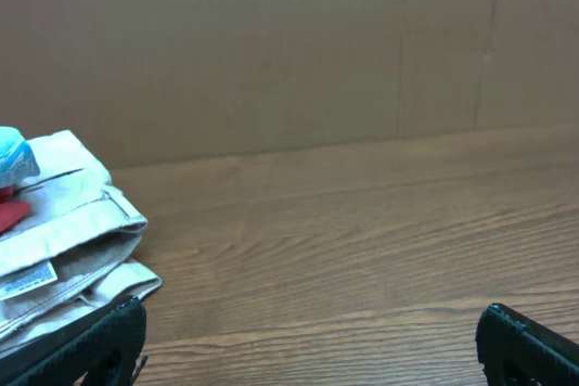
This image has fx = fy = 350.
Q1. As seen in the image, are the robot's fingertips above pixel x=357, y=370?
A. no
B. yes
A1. B

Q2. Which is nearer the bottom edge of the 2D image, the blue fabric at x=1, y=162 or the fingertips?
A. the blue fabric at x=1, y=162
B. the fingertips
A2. B

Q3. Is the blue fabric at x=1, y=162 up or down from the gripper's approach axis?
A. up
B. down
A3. B

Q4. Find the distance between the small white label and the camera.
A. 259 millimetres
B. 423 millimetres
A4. A

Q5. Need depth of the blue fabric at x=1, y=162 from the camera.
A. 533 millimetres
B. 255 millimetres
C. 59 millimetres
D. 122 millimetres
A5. B

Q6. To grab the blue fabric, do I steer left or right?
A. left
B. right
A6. A

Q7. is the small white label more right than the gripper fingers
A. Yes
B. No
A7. B

